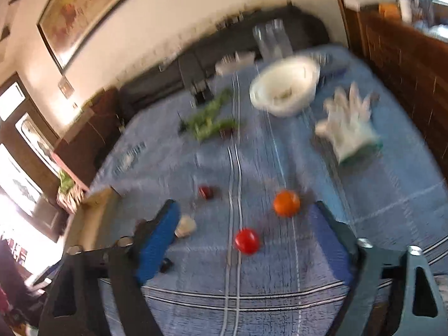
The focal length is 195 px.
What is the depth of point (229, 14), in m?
1.229
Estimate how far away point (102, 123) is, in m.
1.494
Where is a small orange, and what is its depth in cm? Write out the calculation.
Location: (287, 203)
Edge pixels: (272, 203), (301, 203)
Apparent span = 301 - 272 = 29 px
Actual span: about 3.6 cm
Distance = focal length * actual span / apparent span = 195 * 3.6 / 29 = 24.2 cm
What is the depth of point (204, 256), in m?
0.239
